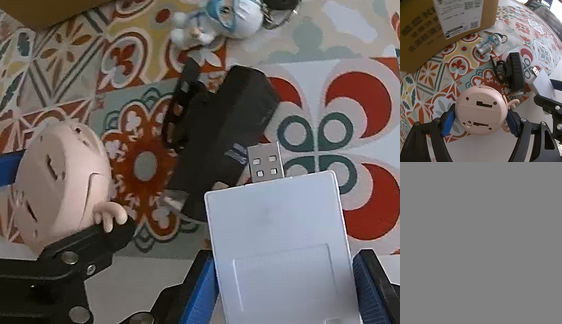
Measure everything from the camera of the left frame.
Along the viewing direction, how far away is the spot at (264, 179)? 11.3 cm
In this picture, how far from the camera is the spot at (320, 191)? 10.5 cm
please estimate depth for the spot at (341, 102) 14.3 cm
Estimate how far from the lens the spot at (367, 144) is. 13.4 cm
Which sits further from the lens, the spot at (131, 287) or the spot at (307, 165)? The spot at (131, 287)
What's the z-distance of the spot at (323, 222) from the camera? 10.2 cm
